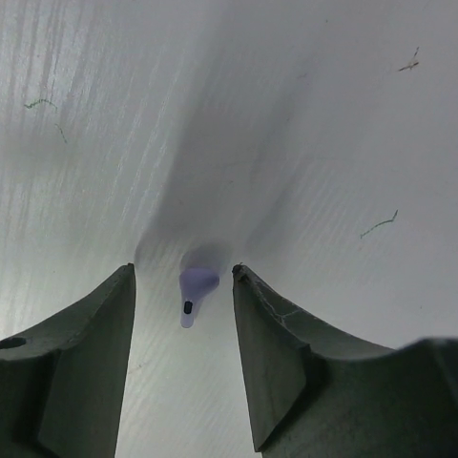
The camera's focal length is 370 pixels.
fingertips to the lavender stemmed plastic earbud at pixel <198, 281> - 0.7 cm.
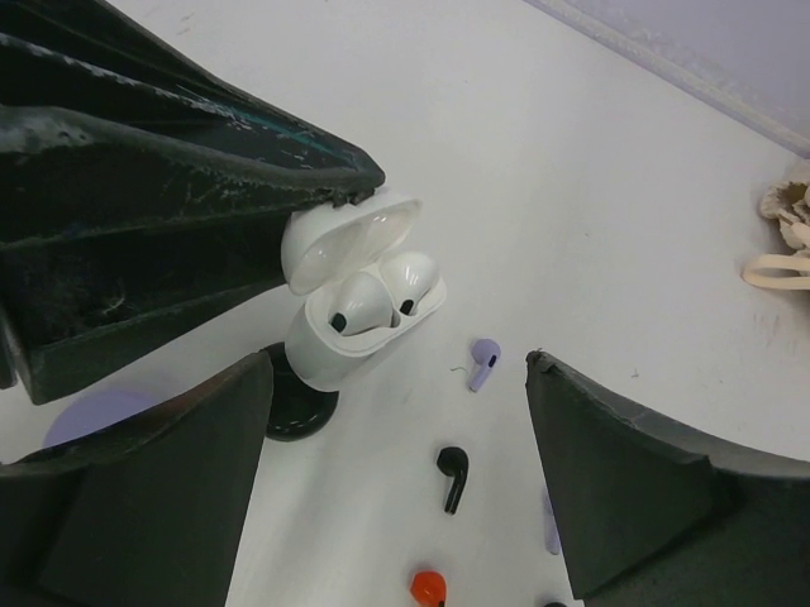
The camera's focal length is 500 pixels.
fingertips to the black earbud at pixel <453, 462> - 12.4 cm.
